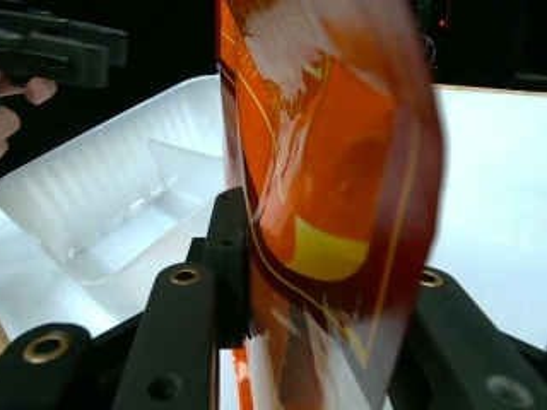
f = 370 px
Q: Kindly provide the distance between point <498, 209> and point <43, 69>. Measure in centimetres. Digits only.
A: 31.6
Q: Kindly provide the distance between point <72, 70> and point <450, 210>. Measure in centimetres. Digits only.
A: 27.5
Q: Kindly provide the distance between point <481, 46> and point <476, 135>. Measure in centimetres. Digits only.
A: 154.2
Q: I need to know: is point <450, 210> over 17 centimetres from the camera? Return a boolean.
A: True
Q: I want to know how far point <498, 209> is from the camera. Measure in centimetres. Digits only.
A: 28.2
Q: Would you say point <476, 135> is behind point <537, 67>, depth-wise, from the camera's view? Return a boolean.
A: False
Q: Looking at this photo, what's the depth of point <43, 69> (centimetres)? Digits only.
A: 20.0
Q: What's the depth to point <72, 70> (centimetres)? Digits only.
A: 20.3
